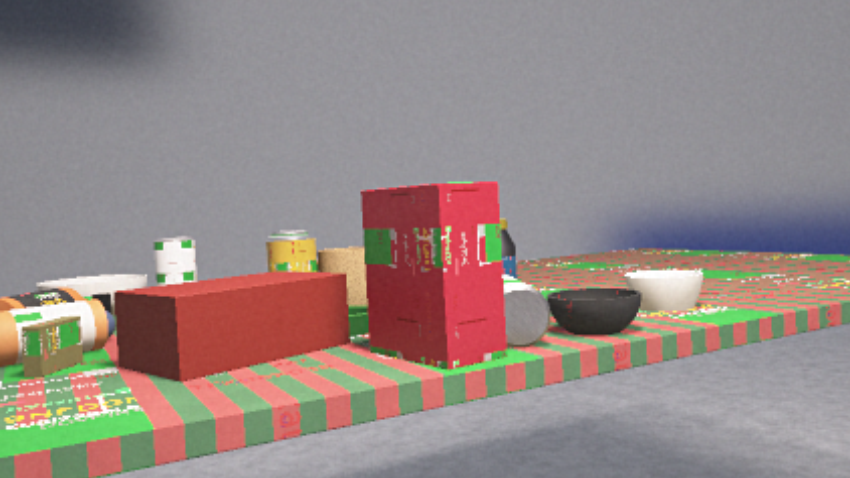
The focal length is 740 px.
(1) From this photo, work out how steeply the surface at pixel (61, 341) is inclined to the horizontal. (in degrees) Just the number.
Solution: 90
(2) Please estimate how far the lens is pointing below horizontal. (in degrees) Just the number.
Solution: 3
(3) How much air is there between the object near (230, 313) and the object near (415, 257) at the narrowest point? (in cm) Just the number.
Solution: 6
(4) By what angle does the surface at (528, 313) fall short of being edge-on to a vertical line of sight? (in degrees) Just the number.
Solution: 0
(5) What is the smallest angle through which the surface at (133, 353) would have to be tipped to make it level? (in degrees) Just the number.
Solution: 90
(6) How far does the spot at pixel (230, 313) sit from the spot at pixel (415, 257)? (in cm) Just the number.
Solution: 19
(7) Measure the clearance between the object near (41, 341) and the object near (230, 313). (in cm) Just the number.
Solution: 6
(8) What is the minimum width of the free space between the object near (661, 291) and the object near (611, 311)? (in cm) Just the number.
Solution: 9
